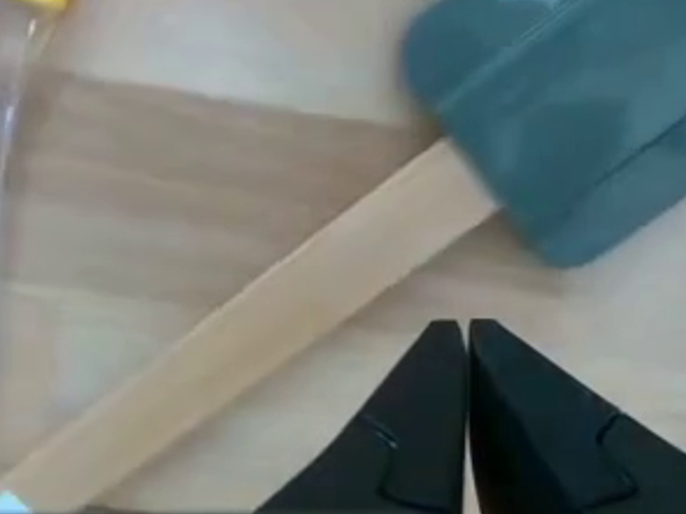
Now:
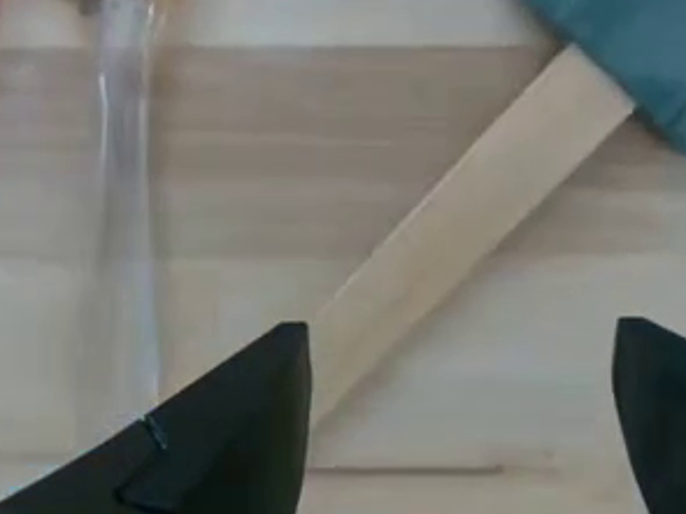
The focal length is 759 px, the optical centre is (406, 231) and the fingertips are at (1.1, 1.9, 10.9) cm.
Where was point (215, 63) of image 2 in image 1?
[89, 94]
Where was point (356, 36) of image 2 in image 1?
[239, 90]
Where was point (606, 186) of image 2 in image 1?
[463, 278]
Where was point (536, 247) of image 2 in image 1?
[385, 325]
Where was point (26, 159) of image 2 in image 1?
out of view
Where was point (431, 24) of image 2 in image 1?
[313, 92]
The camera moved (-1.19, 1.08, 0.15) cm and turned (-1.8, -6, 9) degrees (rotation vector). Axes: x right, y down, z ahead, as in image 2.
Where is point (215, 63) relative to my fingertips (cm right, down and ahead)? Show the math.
Same point in image 1: (89, 94)
Lens distortion: small
With the camera's turn undone = (89, 94) rotated by (1.8, 6, -9) degrees = (159, 119)
Parallax in x = 159 - 215 = -56 px
Pixels from centre = 159 - 406 = -247 px
Depth = (focal length × move right - pixels from centre × move ahead) / parallax = (759 × (-1.19) - (-247) × 0.15) / (-56) = (-903.21 - (-37.05)) / (-56) = -866.16 / (-56) = 15.5 cm
Right of the camera = (x - centre x) × depth / focal length = (215 - 406) × 15.5 / 759 = -3.9 cm
Down from the camera = (y - centre y) × depth / focal length = (63 - 231) × 15.5 / 759 = -3.4 cm
Offset = (right, down, depth) - fingertips = (-3.9, -3.4, 15.5) - (1.1, 1.9, 10.9) = (-5.0, -5.3, 4.6) cm
Between the fingers? no
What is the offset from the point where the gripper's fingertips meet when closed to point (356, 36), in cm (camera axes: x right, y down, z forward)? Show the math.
Same point in image 1: (239, 90)
Lens distortion: small
With the camera's turn undone = (239, 90) rotated by (1.8, 6, -9) degrees = (298, 90)
Parallax in x = 298 - 356 = -58 px
Pixels from centre = 298 - 406 = -108 px
Depth = (focal length × move right - pixels from centre × move ahead) / parallax = (759 × (-1.19) - (-108) × 0.15) / (-58) = (-903.21 - (-16.2)) / (-58) = -887.01 / (-58) = 15.3 cm
Right of the camera = (x - centre x) × depth / focal length = (356 - 406) × 15.3 / 759 = -1.0 cm
Down from the camera = (y - centre y) × depth / focal length = (36 - 231) × 15.3 / 759 = -3.9 cm
Offset = (right, down, depth) - fingertips = (-1.0, -3.9, 15.3) - (1.1, 1.9, 10.9) = (-2.1, -5.8, 4.4) cm
Between the fingers? no
